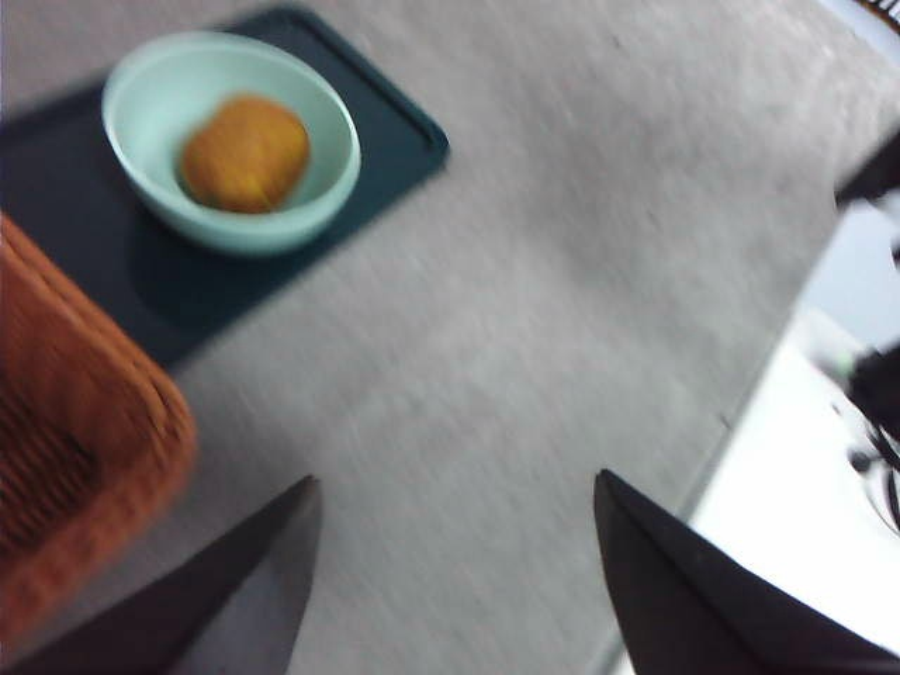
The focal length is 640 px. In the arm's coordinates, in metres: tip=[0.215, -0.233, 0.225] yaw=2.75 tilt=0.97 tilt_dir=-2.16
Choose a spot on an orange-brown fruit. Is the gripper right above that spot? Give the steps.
Orange-brown fruit: pixel (248, 151)
Spot straight below the gripper: (341, 644)
Error right in the image ≈ -0.077 m
Error up in the image ≈ 0.223 m
Image right, in the arm's axes = (cos(yaw), sin(yaw)) = (cos(2.75), sin(2.75)) = (-0.924, 0.382)
Image up, in the arm's axes = (-sin(yaw), cos(yaw)) = (-0.382, -0.924)
Move = error right × image right + error up × image up = -0.077 × (-0.924, 0.382) + 0.223 × (-0.382, -0.924) = (-0.014, -0.235) m
Target = tip + move = (0.215, -0.233) + (-0.014, -0.235) = (0.201, -0.468) m
Distance to move = √((-0.014)² + (-0.235)²) = 0.235 m
Lined up (within 0.02 m)? 0.235 ≥ 0.02, so no
